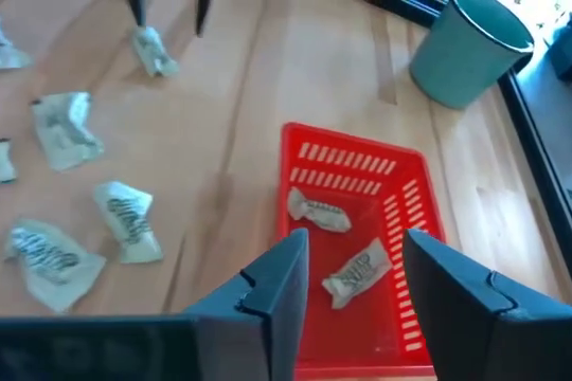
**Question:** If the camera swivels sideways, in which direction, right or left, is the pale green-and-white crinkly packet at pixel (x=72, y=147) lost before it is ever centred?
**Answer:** right

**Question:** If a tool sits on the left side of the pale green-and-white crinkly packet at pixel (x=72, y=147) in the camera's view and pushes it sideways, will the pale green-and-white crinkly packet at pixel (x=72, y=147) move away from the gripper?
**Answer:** no

